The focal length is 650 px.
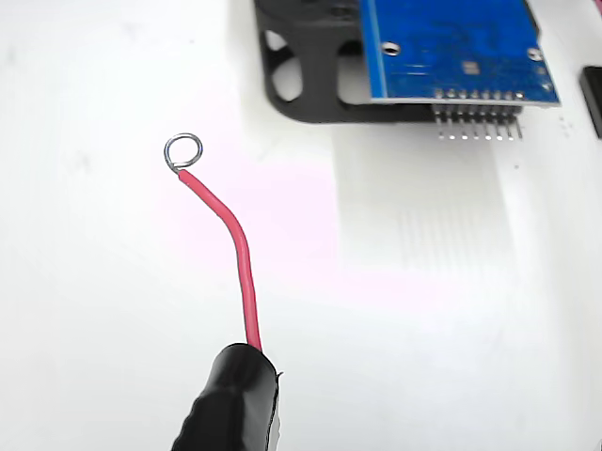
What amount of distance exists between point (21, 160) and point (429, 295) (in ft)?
0.852

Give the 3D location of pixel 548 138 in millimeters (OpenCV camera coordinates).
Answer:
(137, -53, 361)

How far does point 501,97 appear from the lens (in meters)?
0.278

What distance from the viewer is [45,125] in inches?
15.06

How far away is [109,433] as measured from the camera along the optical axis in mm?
278

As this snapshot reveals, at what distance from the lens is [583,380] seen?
0.922ft

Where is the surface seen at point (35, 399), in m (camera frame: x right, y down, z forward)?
(-0.143, 0.087, 0.287)

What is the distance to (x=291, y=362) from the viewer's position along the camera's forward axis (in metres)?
0.295

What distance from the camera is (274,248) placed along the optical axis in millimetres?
328

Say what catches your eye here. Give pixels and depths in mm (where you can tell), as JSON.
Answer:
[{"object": "blue circuit board", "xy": [451, 48], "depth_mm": 296}, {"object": "red wire", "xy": [245, 259]}, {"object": "black sleeve", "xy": [230, 398]}, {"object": "ring terminal", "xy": [182, 149]}]

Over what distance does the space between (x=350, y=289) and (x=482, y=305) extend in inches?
2.56

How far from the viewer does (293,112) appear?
37.0cm

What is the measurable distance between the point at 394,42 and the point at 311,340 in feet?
0.482

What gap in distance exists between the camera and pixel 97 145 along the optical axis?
37.1 centimetres

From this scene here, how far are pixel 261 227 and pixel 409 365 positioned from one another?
0.343ft
